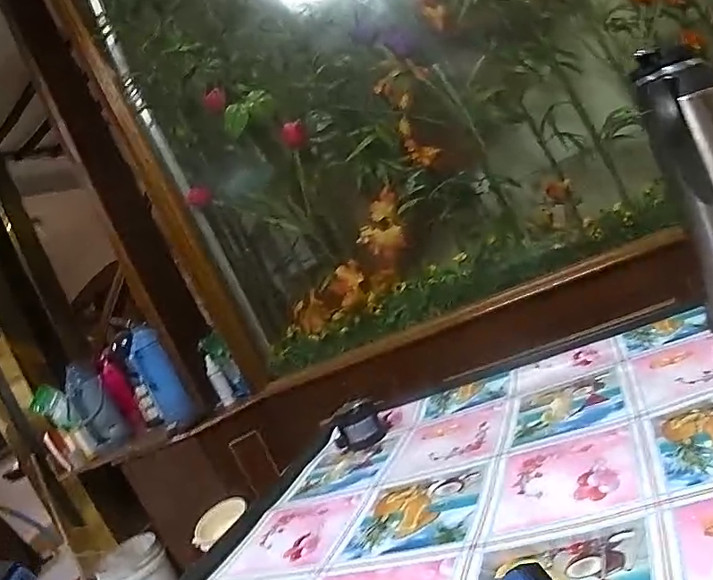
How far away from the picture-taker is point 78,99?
70.89 inches

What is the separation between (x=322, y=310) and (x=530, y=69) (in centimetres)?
91.6

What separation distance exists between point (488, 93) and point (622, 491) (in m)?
1.22

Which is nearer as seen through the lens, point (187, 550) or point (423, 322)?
point (423, 322)

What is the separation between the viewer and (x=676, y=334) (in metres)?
0.59

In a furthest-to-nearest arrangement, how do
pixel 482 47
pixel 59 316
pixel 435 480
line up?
pixel 59 316
pixel 482 47
pixel 435 480

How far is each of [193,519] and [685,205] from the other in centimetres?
170.5

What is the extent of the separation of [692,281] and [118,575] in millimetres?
2127

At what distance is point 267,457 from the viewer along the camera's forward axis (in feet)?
5.49

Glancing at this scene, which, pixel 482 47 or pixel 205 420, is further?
pixel 205 420

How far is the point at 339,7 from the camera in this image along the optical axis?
141.4 cm

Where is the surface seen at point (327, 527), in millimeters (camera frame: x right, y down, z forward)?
(-25, 238, 518)

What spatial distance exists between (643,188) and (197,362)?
4.857 feet

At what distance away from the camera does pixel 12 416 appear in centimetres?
206.3

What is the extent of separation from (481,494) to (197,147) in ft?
4.92

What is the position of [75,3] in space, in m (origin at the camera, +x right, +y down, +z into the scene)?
(-0.941, -1.112, 1.631)

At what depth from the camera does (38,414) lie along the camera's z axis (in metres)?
1.96

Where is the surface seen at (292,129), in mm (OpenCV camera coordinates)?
(-169, -468, 1537)

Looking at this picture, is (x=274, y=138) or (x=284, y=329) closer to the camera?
(x=274, y=138)

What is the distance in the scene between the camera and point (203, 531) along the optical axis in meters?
1.16

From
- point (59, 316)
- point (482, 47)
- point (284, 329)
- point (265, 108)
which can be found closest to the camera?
point (482, 47)

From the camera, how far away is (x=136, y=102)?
1682 millimetres

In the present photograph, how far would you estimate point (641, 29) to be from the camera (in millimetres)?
1212
